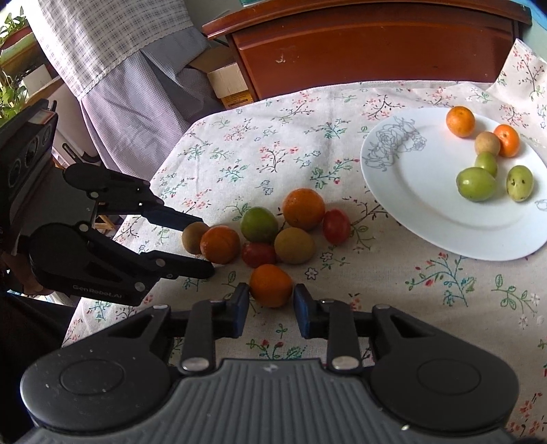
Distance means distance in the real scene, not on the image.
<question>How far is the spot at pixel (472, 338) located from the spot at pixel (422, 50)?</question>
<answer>349 millimeters</answer>
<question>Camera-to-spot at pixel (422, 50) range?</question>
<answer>237 millimeters</answer>
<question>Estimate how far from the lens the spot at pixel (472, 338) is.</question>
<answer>107 millimeters</answer>
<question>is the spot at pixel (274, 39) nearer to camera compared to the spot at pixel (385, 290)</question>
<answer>no</answer>
